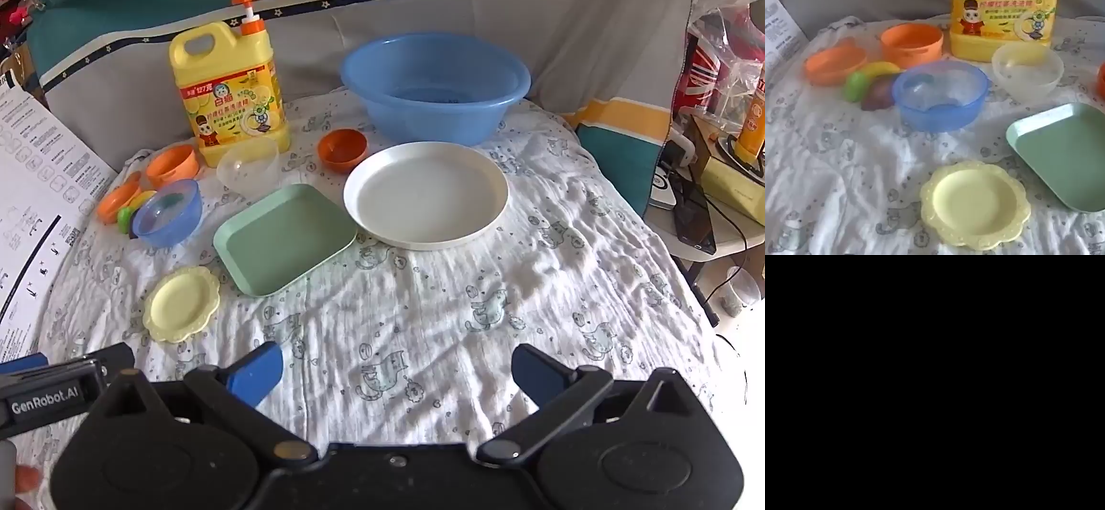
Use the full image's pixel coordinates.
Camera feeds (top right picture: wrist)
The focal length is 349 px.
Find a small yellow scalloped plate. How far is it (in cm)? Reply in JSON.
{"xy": [975, 204], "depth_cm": 31.6}
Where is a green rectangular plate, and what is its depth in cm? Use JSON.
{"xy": [1080, 155], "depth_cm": 37.0}
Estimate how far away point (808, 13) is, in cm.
61.1
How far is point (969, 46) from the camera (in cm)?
48.3
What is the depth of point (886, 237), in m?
0.291
